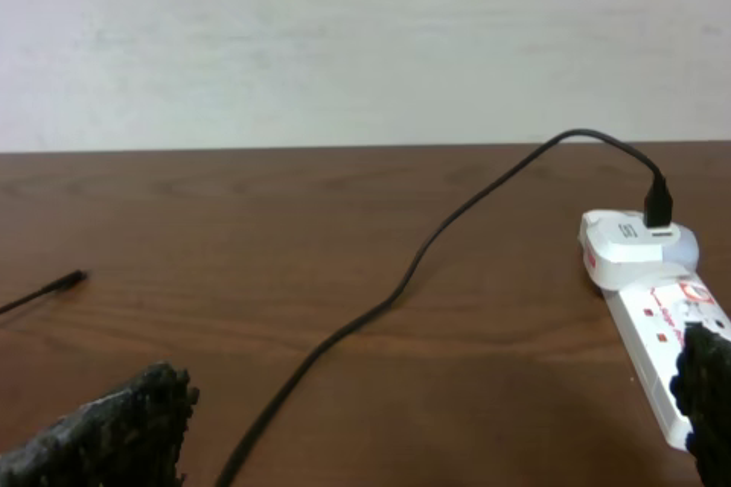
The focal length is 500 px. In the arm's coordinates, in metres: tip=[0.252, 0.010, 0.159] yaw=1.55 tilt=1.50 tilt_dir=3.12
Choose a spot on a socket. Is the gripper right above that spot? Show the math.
Socket: pixel (655, 337)
Spot straight below the gripper: below the image
Gap right in the image ≈ 0.140 m
Gap up in the image ≈ 0.151 m
Image right, in the arm's axes = (cos(yaw), sin(yaw)) = (cos(1.55), sin(1.55)) = (0.021, 1.000)
Image up, in the arm's axes = (-sin(yaw), cos(yaw)) = (-1.000, 0.021)
Move = gap right × image right + gap up × image up = 0.140 × (0.021, 1.000) + 0.151 × (-1.000, 0.021) = (-0.148, 0.143) m
Target = tip + move = (0.252, 0.010) + (-0.148, 0.143) = (0.104, 0.153) m
Length of the move = √((-0.148)² + 0.143²) = 0.206 m
Lined up (within 0.02 m)? 0.206 ≥ 0.02, so no
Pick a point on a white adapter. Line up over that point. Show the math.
White adapter: pixel (629, 244)
Spot straight below the gripper: below the image
Gap right in the image ≈ 0.137 m
Gap up in the image ≈ 0.202 m
Image right, in the arm's axes = (cos(yaw), sin(yaw)) = (cos(1.55), sin(1.55)) = (0.021, 1.000)
Image up, in the arm's axes = (-sin(yaw), cos(yaw)) = (-1.000, 0.021)
Move = gap right × image right + gap up × image up = 0.137 × (0.021, 1.000) + 0.202 × (-1.000, 0.021) = (-0.199, 0.141) m
Target = tip + move = (0.252, 0.010) + (-0.199, 0.141) = (0.053, 0.151) m
Length of the move = √((-0.199)² + 0.141²) = 0.244 m
Lined up already (within 0.02 m)? 0.244 ≥ 0.02, so no
